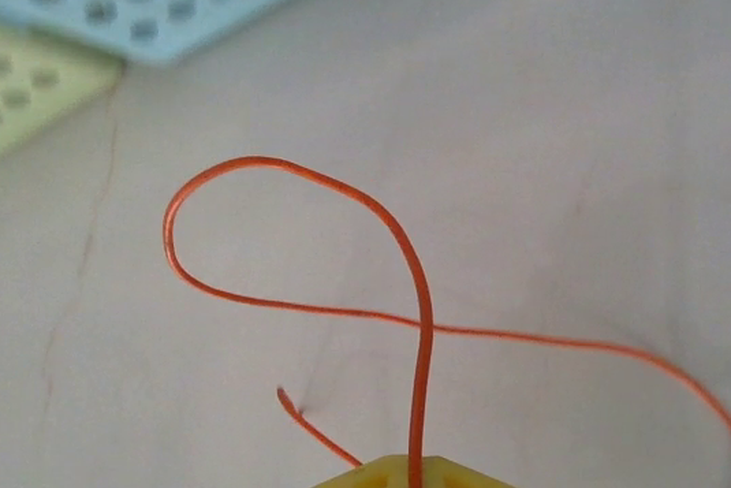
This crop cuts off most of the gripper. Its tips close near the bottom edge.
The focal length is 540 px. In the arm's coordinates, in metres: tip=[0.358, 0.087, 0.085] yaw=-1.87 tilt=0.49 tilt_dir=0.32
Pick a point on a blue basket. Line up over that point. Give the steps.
Blue basket: pixel (155, 11)
Spot straight below the gripper: (488, 388)
Gap right in the picture ≈ -0.087 m
Gap up in the picture ≈ 0.107 m
Picture right, in the arm's axes = (cos(yaw), sin(yaw)) = (cos(-1.87), sin(-1.87)) = (-0.295, -0.956)
Picture up, in the arm's axes = (-sin(yaw), cos(yaw)) = (0.956, -0.295)
Move = gap right * picture right + gap up * picture up = -0.087 * (-0.295, -0.956) + 0.107 * (0.956, -0.295) = (0.128, 0.052) m
New position = tip + move = (0.358, 0.087) + (0.128, 0.052) = (0.486, 0.139) m
Length of the move = sqrt(0.128^2 + 0.052^2) = 0.138 m
Lined up before moving (within 0.02 m)? 0.138 >= 0.02, so no
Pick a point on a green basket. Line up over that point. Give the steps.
Green basket: pixel (18, 86)
Spot straight below the gripper: (488, 388)
Gap right in the picture ≈ -0.148 m
Gap up in the picture ≈ 0.094 m
Picture right, in the arm's axes = (cos(yaw), sin(yaw)) = (cos(-1.87), sin(-1.87)) = (-0.295, -0.956)
Picture up, in the arm's axes = (-sin(yaw), cos(yaw)) = (0.956, -0.295)
Move = gap right * picture right + gap up * picture up = -0.148 * (-0.295, -0.956) + 0.094 * (0.956, -0.295) = (0.134, 0.114) m
New position = tip + move = (0.358, 0.087) + (0.134, 0.114) = (0.492, 0.201) m
Length of the move = sqrt(0.134^2 + 0.114^2) = 0.176 m
Lined up before moving (within 0.02 m)? 0.176 >= 0.02, so no
